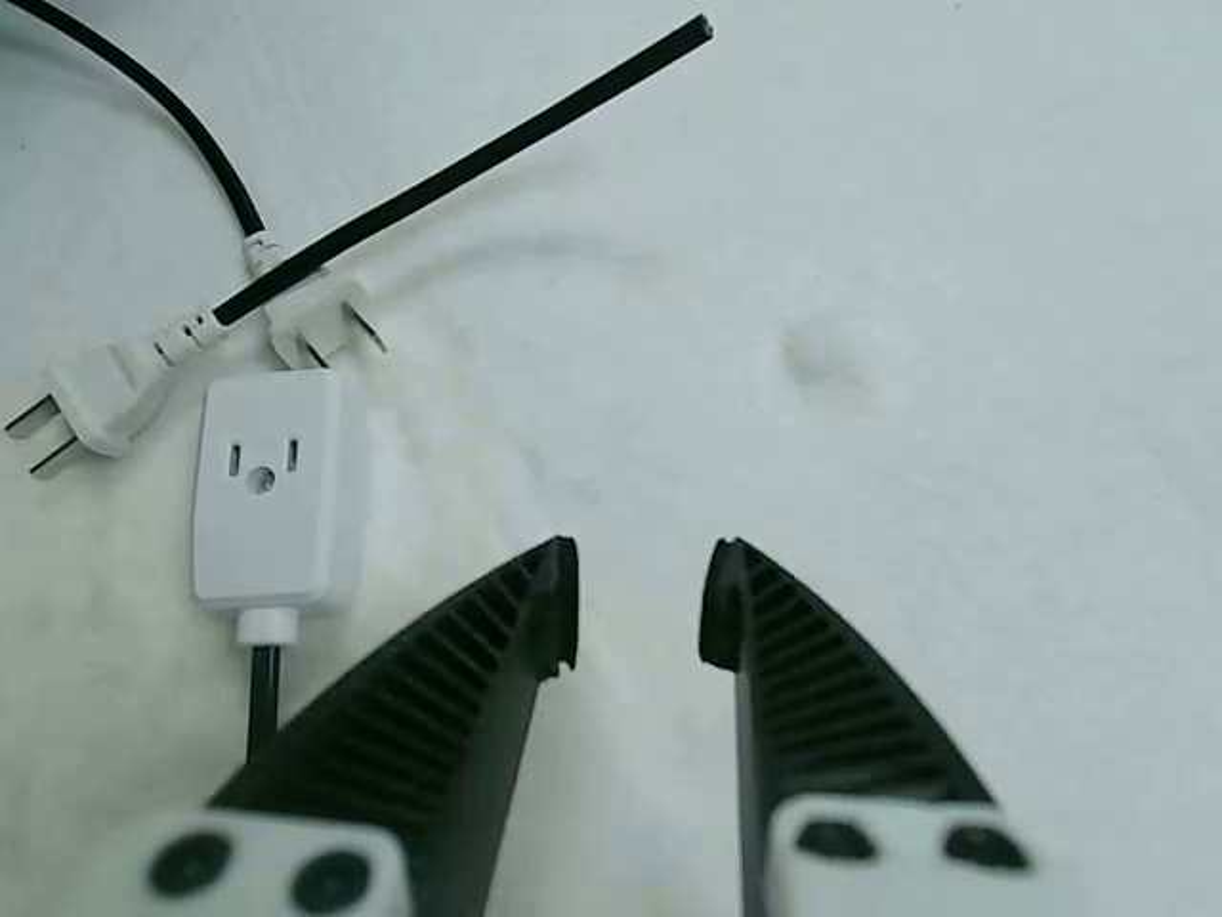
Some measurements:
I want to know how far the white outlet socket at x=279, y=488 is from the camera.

The estimated depth of the white outlet socket at x=279, y=488 from the camera is 17.0 cm.

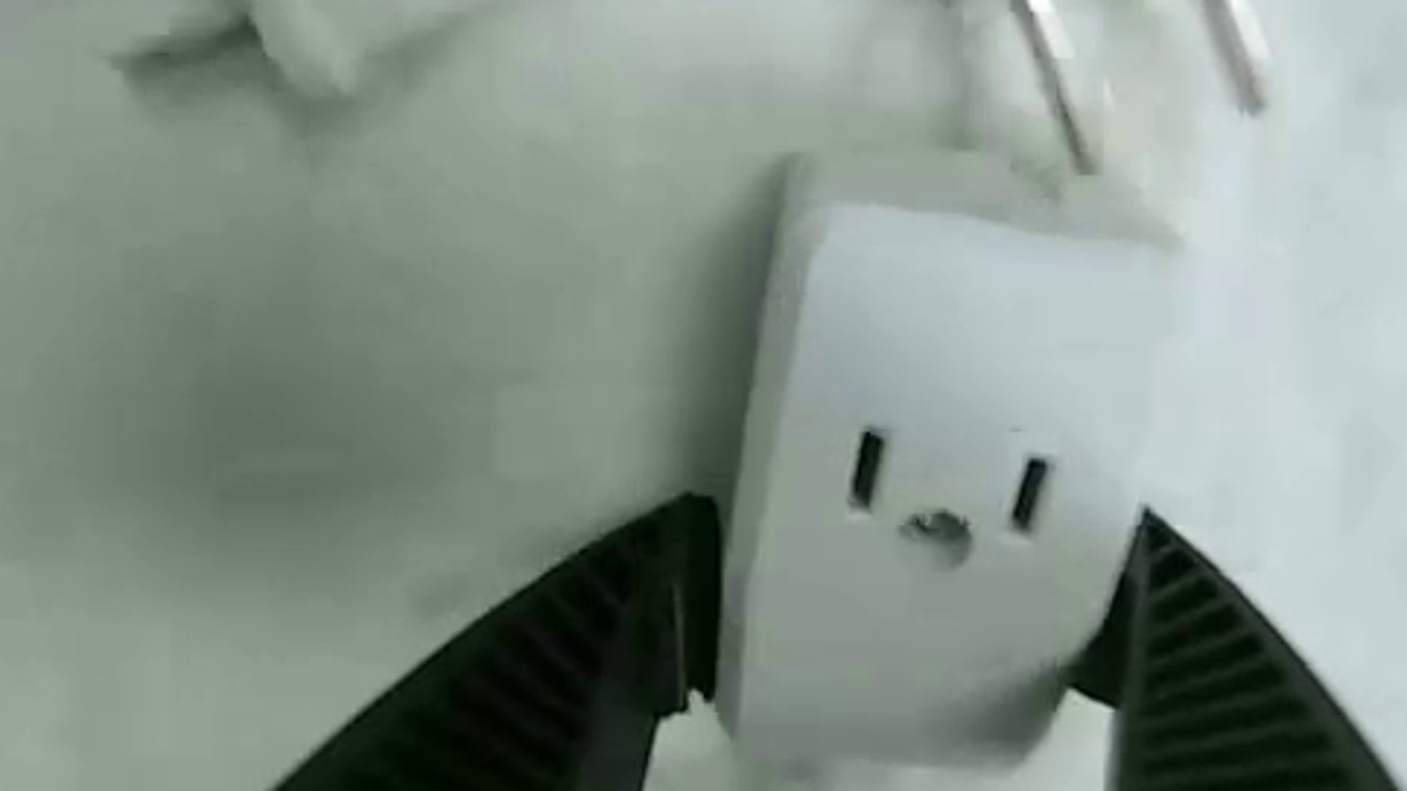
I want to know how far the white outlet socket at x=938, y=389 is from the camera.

The estimated depth of the white outlet socket at x=938, y=389 from the camera is 10.3 cm.

